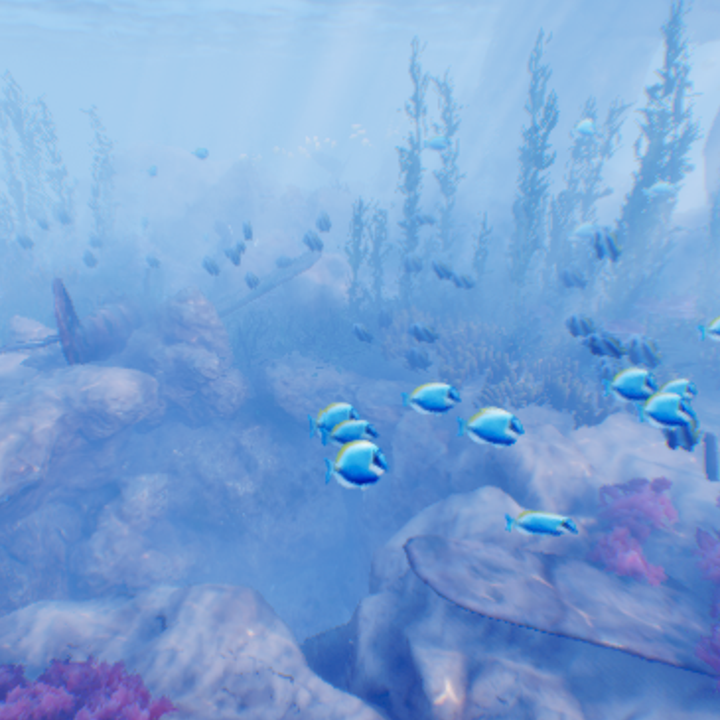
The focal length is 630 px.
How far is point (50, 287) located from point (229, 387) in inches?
413

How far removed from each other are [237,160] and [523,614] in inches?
1227

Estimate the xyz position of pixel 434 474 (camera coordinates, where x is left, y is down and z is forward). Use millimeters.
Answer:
(-1563, 2547, 14109)

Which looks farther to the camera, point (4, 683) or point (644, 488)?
point (644, 488)

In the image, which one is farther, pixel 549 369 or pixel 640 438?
pixel 549 369

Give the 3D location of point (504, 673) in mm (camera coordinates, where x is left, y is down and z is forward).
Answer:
(-1805, 4062, 8276)

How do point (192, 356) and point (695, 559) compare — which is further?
point (192, 356)

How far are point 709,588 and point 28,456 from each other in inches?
476

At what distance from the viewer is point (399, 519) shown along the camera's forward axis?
1495 cm

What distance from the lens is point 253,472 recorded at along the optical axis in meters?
16.5

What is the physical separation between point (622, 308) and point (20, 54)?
192ft

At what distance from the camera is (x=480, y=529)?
428 inches

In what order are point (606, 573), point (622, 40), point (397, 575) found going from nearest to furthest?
point (606, 573) → point (397, 575) → point (622, 40)

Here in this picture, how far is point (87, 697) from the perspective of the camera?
683cm

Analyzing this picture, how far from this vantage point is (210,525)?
1654 centimetres

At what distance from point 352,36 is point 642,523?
50.1 metres

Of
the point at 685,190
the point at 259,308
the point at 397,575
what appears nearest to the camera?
the point at 397,575

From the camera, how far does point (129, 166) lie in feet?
130

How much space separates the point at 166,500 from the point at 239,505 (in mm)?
1999

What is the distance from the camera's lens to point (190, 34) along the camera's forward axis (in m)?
46.8

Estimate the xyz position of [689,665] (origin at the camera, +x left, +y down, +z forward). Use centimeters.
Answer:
(-385, 365, 789)

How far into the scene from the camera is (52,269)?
2395 centimetres

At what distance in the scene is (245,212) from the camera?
3246cm
